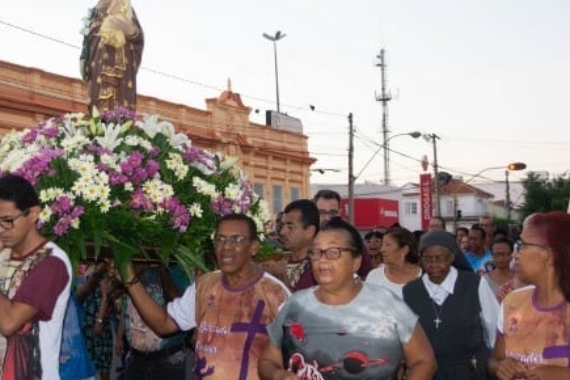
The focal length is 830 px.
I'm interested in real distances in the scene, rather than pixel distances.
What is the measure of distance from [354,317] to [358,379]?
0.85 ft

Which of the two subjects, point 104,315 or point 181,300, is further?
point 104,315

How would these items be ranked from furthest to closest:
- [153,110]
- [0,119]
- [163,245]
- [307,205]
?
[153,110], [0,119], [307,205], [163,245]

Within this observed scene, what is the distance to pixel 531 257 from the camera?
3.77 m

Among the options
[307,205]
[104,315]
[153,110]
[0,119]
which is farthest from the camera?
[153,110]

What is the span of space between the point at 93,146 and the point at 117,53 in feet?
16.0

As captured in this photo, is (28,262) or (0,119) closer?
(28,262)

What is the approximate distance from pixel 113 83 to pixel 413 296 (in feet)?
15.0

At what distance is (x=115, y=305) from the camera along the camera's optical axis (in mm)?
8819

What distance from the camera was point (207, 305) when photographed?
14.9ft

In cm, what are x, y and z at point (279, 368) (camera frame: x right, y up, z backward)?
(-2, -79, -369)

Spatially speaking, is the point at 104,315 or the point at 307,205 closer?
the point at 307,205

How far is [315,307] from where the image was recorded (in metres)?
3.67

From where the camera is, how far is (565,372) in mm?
3465

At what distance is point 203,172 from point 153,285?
1.66 m

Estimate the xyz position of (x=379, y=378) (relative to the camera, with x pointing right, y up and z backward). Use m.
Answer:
(0.39, -0.79, -3.51)

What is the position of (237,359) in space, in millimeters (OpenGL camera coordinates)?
(-249, -896, -4388)

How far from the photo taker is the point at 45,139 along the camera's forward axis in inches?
173

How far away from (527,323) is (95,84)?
21.1 ft

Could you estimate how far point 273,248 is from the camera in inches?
201

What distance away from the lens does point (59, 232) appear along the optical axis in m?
3.94

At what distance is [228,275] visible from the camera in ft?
14.9

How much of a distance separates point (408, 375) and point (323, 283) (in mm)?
531
